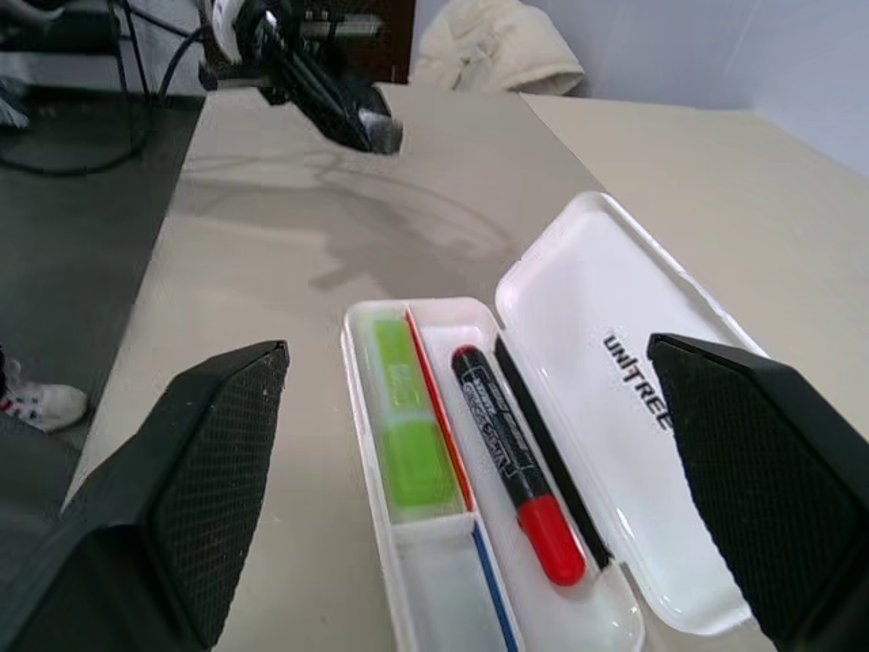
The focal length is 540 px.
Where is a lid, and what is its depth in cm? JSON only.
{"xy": [595, 285], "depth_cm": 26.3}
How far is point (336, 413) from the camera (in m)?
0.267
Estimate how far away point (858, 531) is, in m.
0.056
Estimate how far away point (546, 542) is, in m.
0.212
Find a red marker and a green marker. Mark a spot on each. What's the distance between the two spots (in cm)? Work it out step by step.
Red marker: at (541, 519), depth ≈ 21.7 cm
Green marker: at (417, 469), depth ≈ 23.4 cm
Gap across the image ≈ 5.3 cm
Depth gap = 23.4 - 21.7 = 1.7 cm
Distance = √(gap across the image² + depth gap²) = √(5.3² + 1.7²) = 5.6 cm
